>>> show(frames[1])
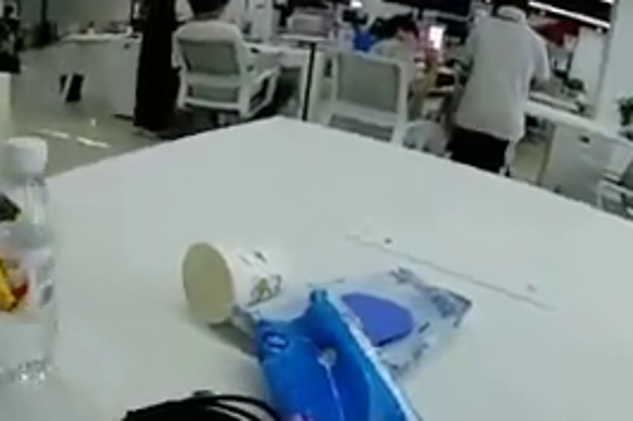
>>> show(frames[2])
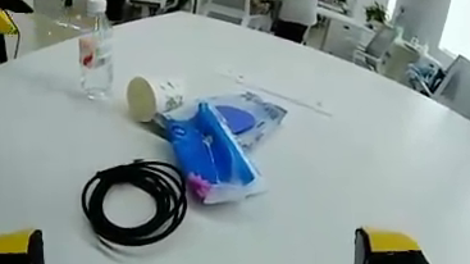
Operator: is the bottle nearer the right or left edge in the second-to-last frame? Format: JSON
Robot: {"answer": "left"}
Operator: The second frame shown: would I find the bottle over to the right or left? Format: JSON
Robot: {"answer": "left"}
